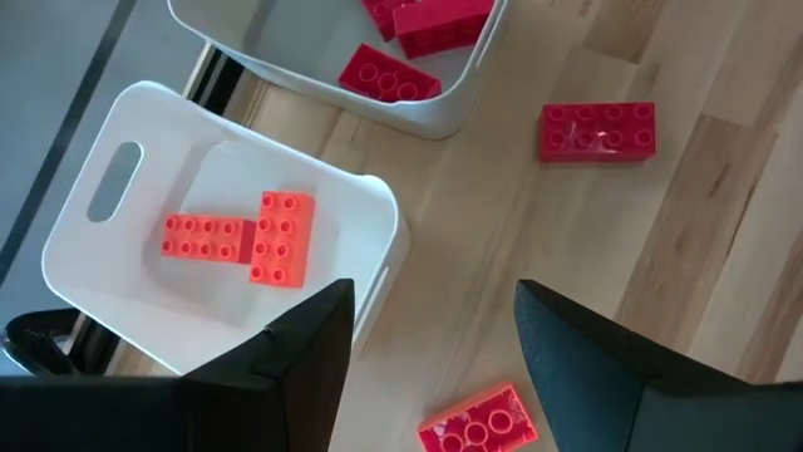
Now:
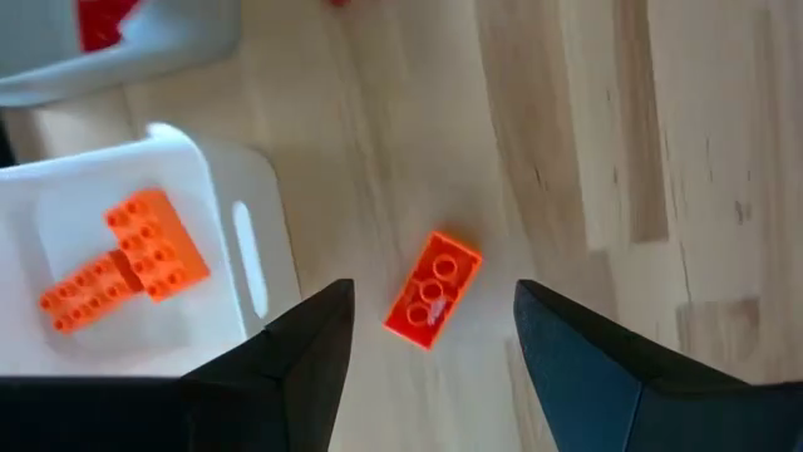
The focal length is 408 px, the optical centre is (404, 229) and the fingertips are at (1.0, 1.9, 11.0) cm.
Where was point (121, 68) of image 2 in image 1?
[354, 104]
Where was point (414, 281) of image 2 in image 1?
[465, 416]
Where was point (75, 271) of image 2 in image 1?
[209, 216]
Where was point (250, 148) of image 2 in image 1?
[405, 218]
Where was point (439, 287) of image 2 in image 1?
[485, 434]
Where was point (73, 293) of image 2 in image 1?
[195, 230]
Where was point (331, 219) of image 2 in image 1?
[427, 314]
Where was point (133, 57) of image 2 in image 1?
[373, 107]
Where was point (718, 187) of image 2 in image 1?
out of view
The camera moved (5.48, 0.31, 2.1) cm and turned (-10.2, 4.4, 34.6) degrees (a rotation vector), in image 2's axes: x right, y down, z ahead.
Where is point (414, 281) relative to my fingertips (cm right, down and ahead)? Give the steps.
Same point in image 1: (465, 416)
Lens distortion: small
Corrected for the turn = (465, 416) rotated by (10.2, -4.4, -34.6) degrees = (501, 283)
Disparity in x = 501 - 414 = 87 px
Pixels from centre = 501 - 404 = 97 px
Depth = (focal length * move right - pixels from centre * move ahead) / disparity = (408 * 5.48 - 97 * 2.1) / 87 = (2235.84 - 203.7) / 87 = 2032.14 / 87 = 23.4 cm
Right of the camera = (x - centre x) * depth / focal length = (414 - 404) * 23.4 / 408 = 0.6 cm
Down from the camera = (y - centre y) * depth / focal length = (281 - 229) * 23.4 / 408 = 3.0 cm
Offset = (right, down, depth) - fingertips = (0.6, 3.0, 23.4) - (1.0, 1.9, 11.0) = (-0.4, 1.1, 12.4) cm
Between the fingers? no
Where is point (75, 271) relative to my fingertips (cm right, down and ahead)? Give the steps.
Same point in image 1: (209, 216)
Lens distortion: small
Corrected for the turn = (209, 216) rotated by (10.2, -4.4, -34.6) degrees = (179, 273)
Disparity in x = 179 - 75 = 104 px
Pixels from centre = 179 - 404 = -225 px
Depth = (focal length * move right - pixels from centre * move ahead) / disparity = (408 * 5.48 - (-225) * 2.1) / 104 = (2235.84 - (-472.5)) / 104 = 2708.34 / 104 = 26.0 cm
Right of the camera: about -21.2 cm
Down from the camera: about 2.7 cm
Offset = (right, down, depth) - fingertips = (-21.2, 2.7, 26.0) - (1.0, 1.9, 11.0) = (-22.2, 0.8, 15.0) cm
Between the fingers? no
